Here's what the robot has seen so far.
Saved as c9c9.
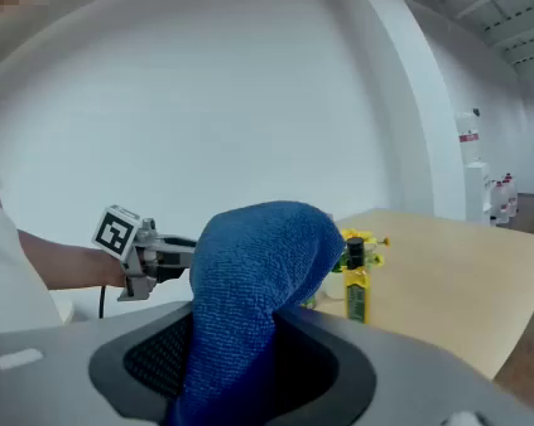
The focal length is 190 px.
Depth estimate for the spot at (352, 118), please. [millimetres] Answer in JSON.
{"result_mm": 1140}

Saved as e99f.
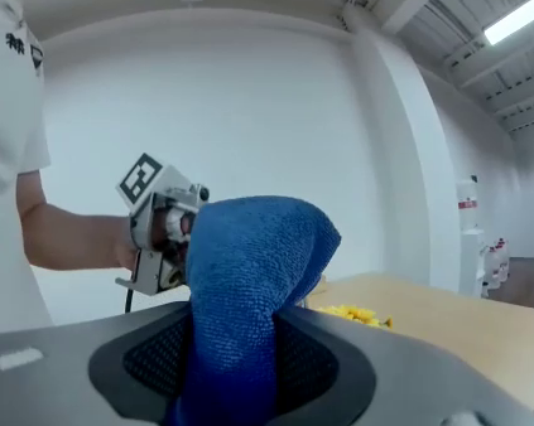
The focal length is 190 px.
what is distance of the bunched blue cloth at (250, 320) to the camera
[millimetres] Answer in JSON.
{"result_mm": 80}

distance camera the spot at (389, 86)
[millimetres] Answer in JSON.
{"result_mm": 1118}

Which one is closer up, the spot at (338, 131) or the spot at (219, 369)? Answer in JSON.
{"result": "spot at (219, 369)"}

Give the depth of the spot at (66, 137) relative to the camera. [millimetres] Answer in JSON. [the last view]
{"result_mm": 655}

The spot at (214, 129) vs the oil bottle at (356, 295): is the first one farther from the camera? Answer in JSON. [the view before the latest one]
{"result": true}

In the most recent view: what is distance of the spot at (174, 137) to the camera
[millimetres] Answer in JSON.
{"result_mm": 853}

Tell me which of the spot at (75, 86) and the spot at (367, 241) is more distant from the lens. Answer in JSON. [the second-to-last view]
{"result": "spot at (75, 86)"}

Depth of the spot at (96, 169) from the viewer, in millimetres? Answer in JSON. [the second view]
{"result_mm": 711}

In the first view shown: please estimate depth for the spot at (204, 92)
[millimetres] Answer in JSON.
{"result_mm": 890}

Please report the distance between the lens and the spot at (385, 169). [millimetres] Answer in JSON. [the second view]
{"result_mm": 1269}

